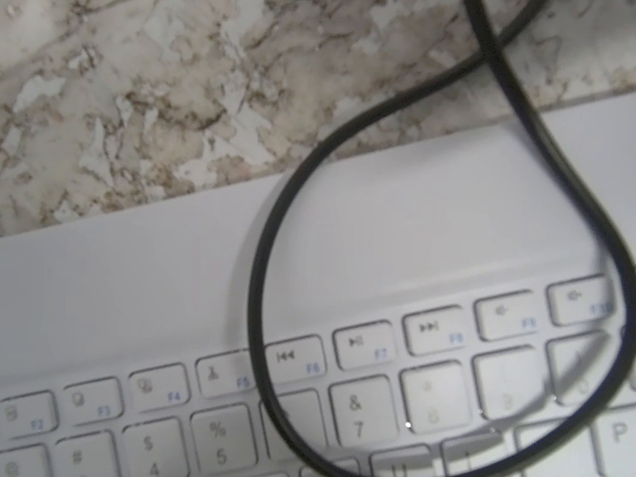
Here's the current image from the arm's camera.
What's the distance from my viewpoint to pixel (496, 142)? Round it. Reply in plain English.
I'd say 0.09 m.
Quick one: depth of pixel (150, 192)? Round it. Reply in plain English.
The camera is 0.09 m from pixel (150, 192).
depth of pixel (202, 187)
Round it. Reply in plain English.
It's roughly 0.09 m from the lens.
how far away is pixel (558, 316) from the camera in this shot
Round it. Reply in plain English.
That's 0.09 m.
Give me the depth of pixel (388, 316). Round it. Reply in plain English.
Roughly 0.09 m from the viewpoint.
What is the distance between the camera and pixel (448, 279)? Round it. Reply in plain English.
I'd estimate 0.09 m.
Taking depth into account, what's the distance between pixel (202, 187) and pixel (496, 142)? Round it. Reply in plain English.
Around 0.06 m, point to point.
